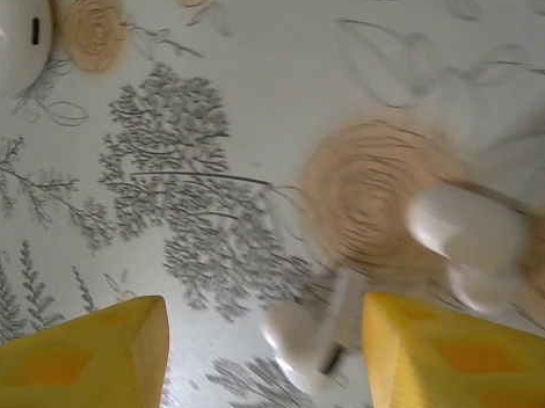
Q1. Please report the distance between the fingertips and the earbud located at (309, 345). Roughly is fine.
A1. 2 cm.

